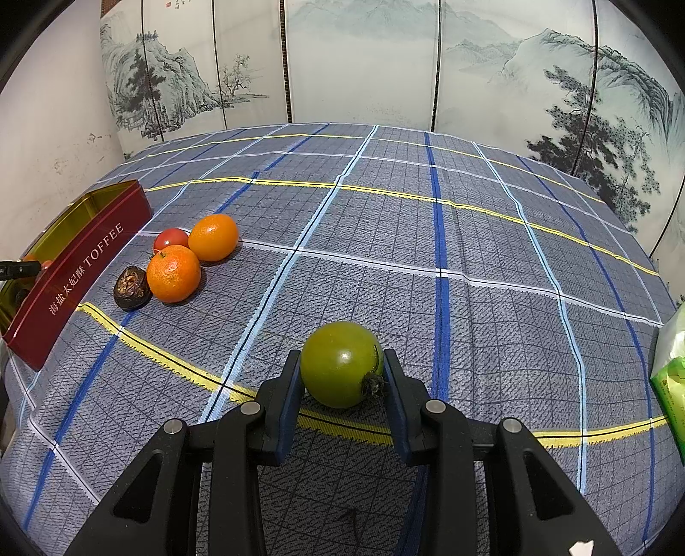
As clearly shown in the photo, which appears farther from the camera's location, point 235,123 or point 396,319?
point 235,123

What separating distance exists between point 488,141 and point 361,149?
0.578 metres

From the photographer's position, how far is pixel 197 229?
0.543 feet

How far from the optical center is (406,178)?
275 millimetres

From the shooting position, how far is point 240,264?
7.08 inches

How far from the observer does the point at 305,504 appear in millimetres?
81

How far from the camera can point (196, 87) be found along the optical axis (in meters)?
0.855

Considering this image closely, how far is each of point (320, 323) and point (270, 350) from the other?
0.031 metres

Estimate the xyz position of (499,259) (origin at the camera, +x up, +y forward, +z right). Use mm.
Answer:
(24, 179, 125)

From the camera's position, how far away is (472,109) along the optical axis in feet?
1.920

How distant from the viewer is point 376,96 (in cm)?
66.5

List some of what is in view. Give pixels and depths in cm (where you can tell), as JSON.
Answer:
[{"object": "painted folding screen", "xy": [364, 60]}, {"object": "red tomato", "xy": [170, 238], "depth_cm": 16.7}, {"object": "green packet", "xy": [672, 377]}, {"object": "dark fruit", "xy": [131, 288], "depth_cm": 14.4}, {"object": "green tomato", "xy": [341, 364], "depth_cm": 9.2}, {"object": "blue-grey checked cloth", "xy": [428, 257], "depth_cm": 18.0}]

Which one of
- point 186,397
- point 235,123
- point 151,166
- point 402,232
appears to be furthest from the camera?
point 235,123

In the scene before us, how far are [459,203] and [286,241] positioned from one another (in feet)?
0.573

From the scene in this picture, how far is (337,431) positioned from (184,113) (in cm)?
154.6

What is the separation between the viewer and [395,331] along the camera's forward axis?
0.139m

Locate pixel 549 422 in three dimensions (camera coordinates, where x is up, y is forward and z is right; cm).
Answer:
(-7.0, 9.3, 11.1)

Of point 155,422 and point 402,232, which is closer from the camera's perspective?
point 155,422
